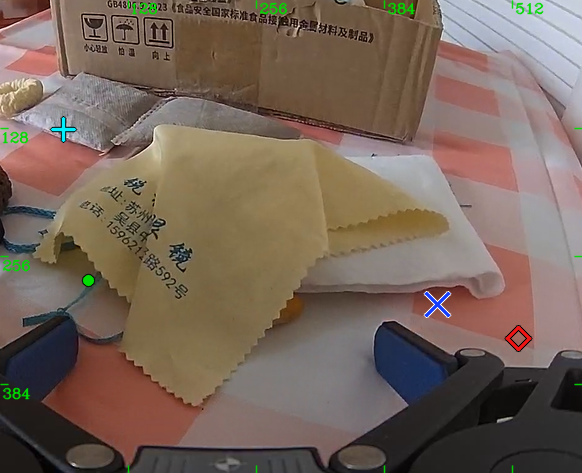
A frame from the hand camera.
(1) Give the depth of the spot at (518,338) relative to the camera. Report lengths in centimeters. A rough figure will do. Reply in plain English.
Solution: The depth of the spot at (518,338) is 17 cm.
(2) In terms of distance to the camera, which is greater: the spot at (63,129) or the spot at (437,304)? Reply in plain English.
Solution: Between the spot at (437,304) and the spot at (63,129), the one that lies farther from the camera is the spot at (63,129).
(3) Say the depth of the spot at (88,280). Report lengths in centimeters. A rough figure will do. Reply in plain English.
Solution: The spot at (88,280) sits 16 cm from the camera.
